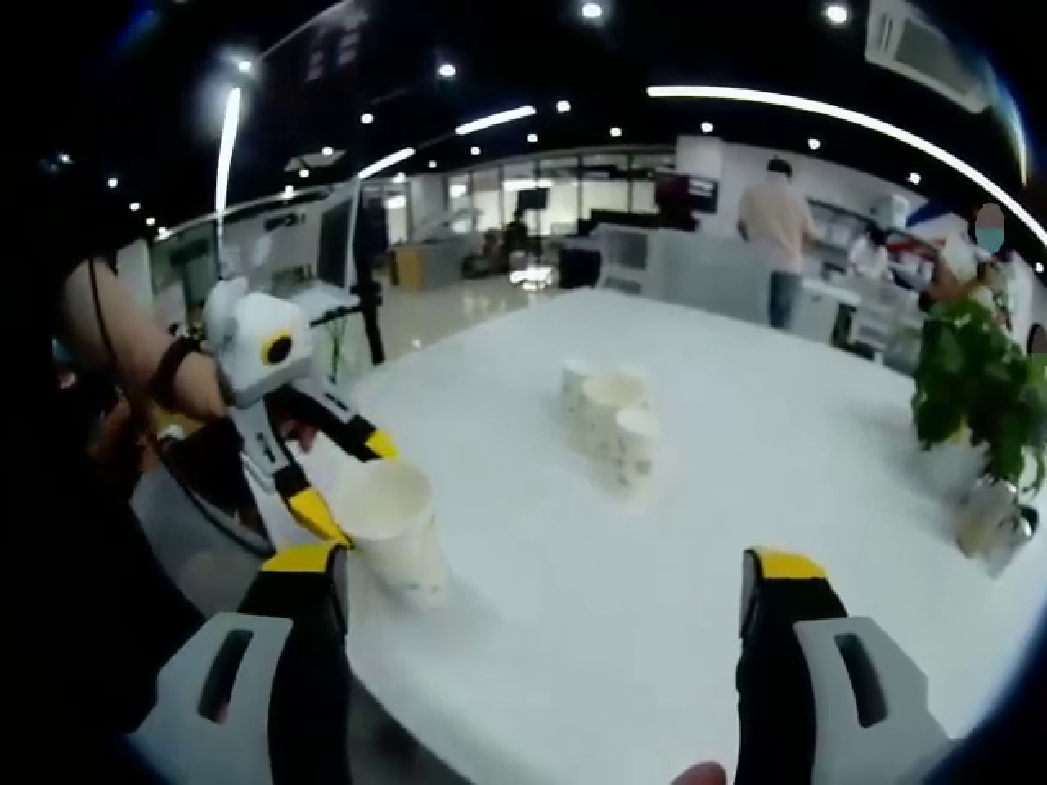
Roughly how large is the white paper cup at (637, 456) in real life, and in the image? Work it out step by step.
Real span ≈ 8.3 cm
Edges: (637, 409), (637, 489)
Span in pixels = 489 - 409 = 80 px
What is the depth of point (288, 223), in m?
4.21
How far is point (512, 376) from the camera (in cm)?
61.2
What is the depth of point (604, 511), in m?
0.34
